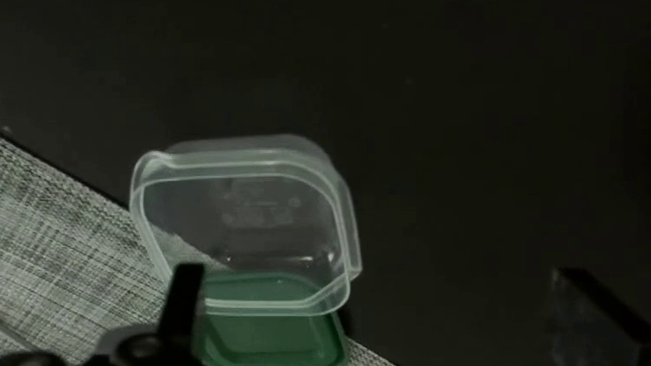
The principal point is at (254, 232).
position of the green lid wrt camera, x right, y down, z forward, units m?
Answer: [0.008, 0.067, 0.366]
